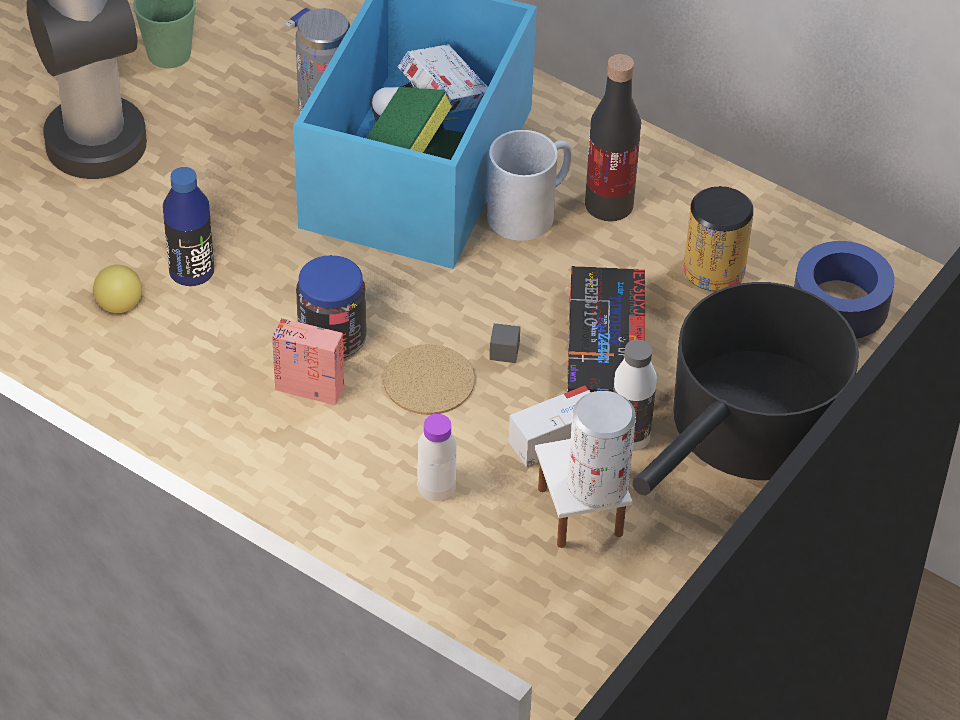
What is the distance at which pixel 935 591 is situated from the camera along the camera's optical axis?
3.967 metres

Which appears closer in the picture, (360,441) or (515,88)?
(360,441)

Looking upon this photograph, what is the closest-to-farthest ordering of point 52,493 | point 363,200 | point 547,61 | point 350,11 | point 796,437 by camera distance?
point 52,493 < point 796,437 < point 363,200 < point 350,11 < point 547,61

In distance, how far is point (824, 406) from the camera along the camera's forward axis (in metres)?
2.819

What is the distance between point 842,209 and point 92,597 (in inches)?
54.18

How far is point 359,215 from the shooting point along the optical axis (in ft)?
10.128

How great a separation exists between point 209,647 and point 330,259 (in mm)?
560

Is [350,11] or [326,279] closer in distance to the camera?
[326,279]

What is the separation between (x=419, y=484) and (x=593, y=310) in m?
0.315

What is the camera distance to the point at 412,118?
3.081 m

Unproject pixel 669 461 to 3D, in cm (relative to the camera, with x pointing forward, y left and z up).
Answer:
(273.3, -20.0, -10.7)

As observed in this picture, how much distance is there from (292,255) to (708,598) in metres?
0.741

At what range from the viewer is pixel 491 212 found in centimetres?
313.0

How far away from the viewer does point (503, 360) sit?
9.843 feet

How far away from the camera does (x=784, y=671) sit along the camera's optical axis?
3104 millimetres

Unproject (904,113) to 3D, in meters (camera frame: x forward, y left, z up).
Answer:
(3.423, -0.561, 0.326)

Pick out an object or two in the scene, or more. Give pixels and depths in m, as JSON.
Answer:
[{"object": "box", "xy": [308, 361], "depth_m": 2.910}]

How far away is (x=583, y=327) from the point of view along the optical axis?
2991 mm
